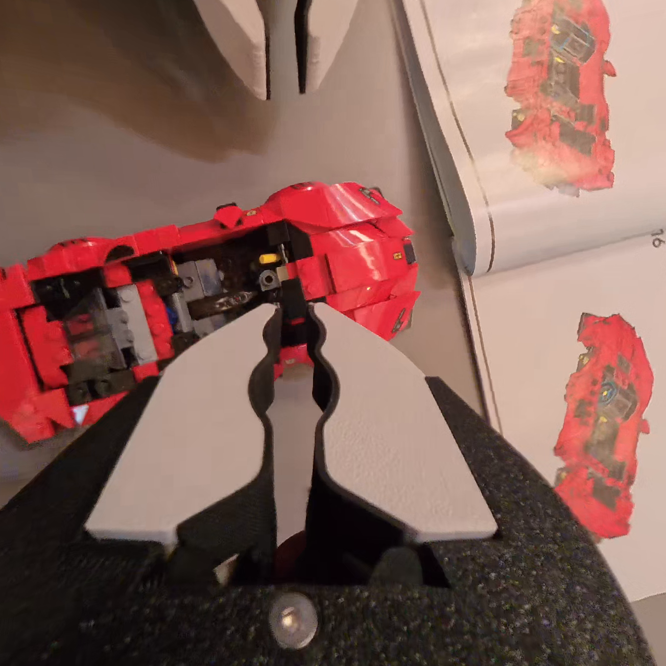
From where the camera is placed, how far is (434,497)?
0.070 metres

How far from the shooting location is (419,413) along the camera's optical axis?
0.087m

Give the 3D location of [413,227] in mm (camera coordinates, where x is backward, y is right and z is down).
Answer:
(-190, 34, -48)

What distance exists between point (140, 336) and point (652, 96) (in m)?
0.237

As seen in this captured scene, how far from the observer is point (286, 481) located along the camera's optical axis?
189 millimetres

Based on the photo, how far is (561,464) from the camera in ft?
0.683

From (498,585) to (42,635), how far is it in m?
0.060

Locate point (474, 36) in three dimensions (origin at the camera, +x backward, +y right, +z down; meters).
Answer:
(-0.182, 0.058, -0.126)

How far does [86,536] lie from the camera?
0.059 m

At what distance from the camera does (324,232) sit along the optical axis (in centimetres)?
16.1

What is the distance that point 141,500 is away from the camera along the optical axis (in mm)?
65

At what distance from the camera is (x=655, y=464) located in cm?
21.5

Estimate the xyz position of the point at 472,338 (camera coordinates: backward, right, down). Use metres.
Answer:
(-0.196, 0.062, 0.003)

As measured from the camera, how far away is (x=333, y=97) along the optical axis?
181 millimetres

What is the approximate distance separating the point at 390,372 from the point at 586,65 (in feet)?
0.584
